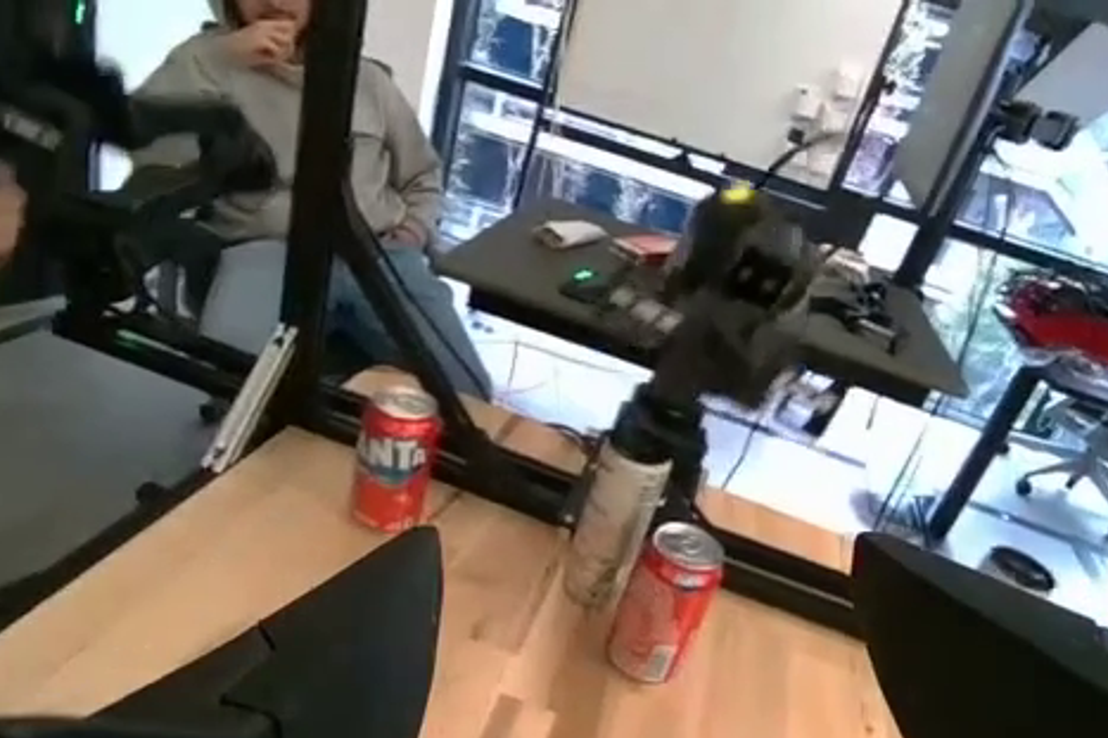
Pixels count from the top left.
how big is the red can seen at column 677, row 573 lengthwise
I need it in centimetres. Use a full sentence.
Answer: The object referred to as the red can seen at column 677, row 573 is roughly 12.9 centimetres long.
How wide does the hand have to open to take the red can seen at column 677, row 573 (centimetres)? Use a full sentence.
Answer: Edge to edge, the red can seen at column 677, row 573 spans 6.5 centimetres.
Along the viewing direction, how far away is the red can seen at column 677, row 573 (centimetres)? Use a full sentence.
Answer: The depth of the red can seen at column 677, row 573 is 56.4 centimetres.
